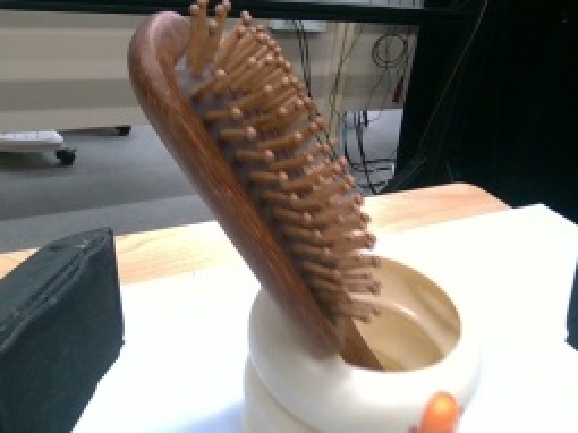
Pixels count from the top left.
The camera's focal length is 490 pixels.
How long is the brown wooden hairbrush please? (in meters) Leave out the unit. 0.113
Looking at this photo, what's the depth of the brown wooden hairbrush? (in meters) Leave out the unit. 0.135
